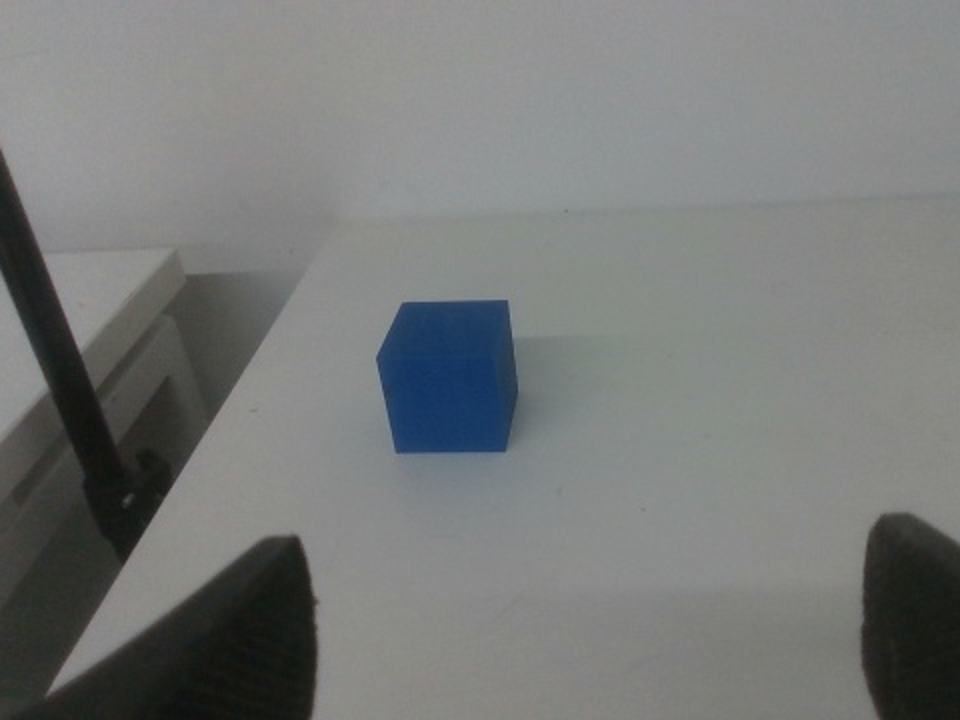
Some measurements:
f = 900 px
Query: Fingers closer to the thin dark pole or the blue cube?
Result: The blue cube.
